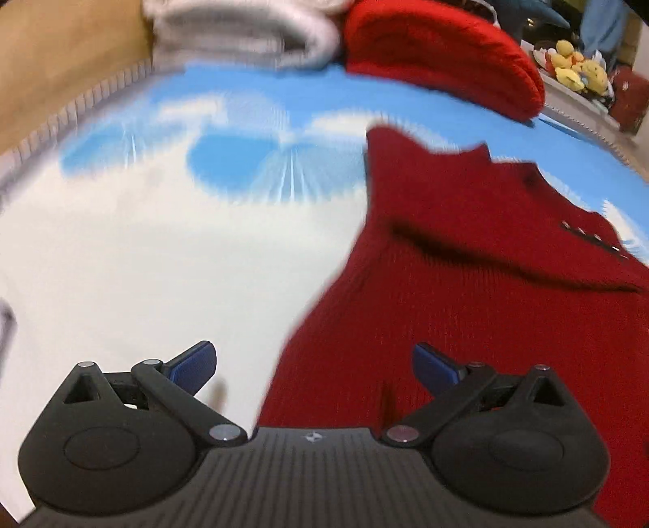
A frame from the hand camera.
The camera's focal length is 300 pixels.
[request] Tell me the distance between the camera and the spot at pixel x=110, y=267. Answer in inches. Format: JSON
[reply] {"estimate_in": 9.2}
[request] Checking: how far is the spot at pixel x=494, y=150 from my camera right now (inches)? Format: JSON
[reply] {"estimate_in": 17.9}
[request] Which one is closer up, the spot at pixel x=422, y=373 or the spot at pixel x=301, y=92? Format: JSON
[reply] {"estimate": "spot at pixel x=422, y=373"}
